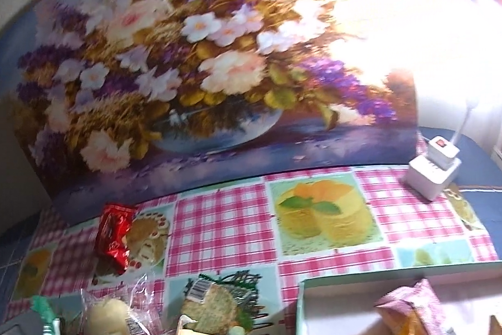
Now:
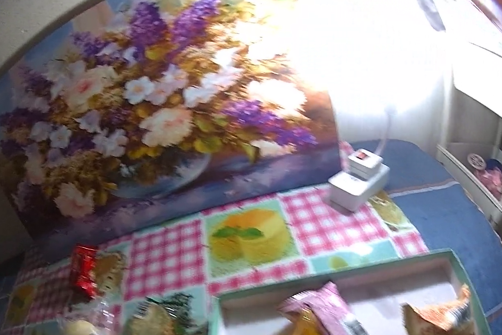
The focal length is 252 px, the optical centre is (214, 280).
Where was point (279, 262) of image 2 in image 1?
[363, 247]
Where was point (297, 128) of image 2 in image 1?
[379, 99]
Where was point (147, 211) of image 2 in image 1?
[196, 170]
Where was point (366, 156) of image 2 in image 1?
[444, 144]
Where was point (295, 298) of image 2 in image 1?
[396, 295]
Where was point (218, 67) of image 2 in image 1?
[299, 16]
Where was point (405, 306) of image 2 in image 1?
[491, 318]
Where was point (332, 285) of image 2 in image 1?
[426, 283]
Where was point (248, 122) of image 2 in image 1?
[329, 82]
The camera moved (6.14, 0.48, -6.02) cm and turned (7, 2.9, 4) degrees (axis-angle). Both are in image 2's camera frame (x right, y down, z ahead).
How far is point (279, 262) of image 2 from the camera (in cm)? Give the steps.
Match in image 1: (363, 247)
Lens distortion: too large to triangulate
Depth ≈ 29.6 cm
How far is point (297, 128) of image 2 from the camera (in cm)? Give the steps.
Match in image 1: (379, 99)
Lens distortion: too large to triangulate
Depth ≈ 29.9 cm
